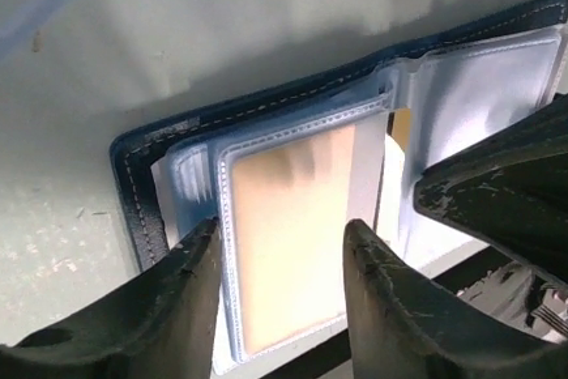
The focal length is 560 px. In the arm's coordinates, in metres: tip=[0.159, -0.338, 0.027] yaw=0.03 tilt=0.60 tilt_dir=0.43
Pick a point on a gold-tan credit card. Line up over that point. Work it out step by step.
Gold-tan credit card: at (293, 220)
Spot straight below the gripper: (262, 211)
Gap right in the image ≈ 0.010 m
Gap up in the image ≈ -0.008 m
Image right, in the arm's axes = (cos(yaw), sin(yaw)) = (cos(0.03), sin(0.03)) = (1.000, 0.030)
Image up, in the arm's axes = (-sin(yaw), cos(yaw)) = (-0.030, 1.000)
Move = gap right * image right + gap up * image up = 0.010 * (1.000, 0.030) + (-0.008) * (-0.030, 1.000) = (0.010, -0.008) m
Goal = tip + move = (0.159, -0.338) + (0.010, -0.008) = (0.169, -0.346) m
Distance to move = sqrt(0.010^2 + (-0.008)^2) = 0.013 m
Lined up before the move (within 0.02 m)? 0.013 < 0.02, so yes
